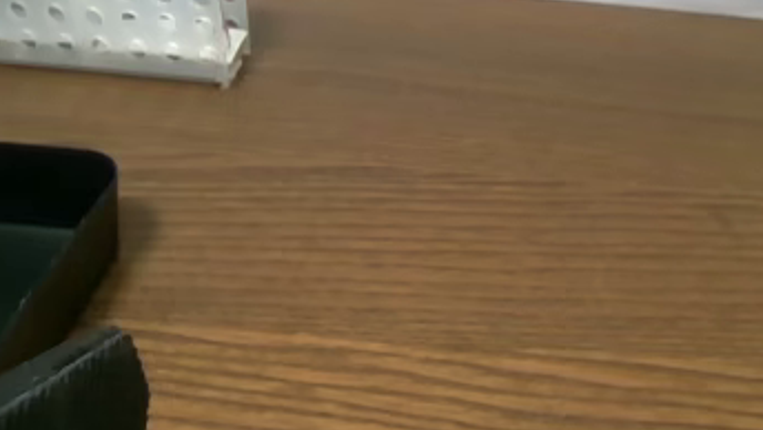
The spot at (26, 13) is 3.7 cm above the table.
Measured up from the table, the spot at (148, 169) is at 0.0 cm.
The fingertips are 16.5 cm off the table.
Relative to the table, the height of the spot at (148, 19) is 4.1 cm.
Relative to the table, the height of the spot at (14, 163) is 3.7 cm.
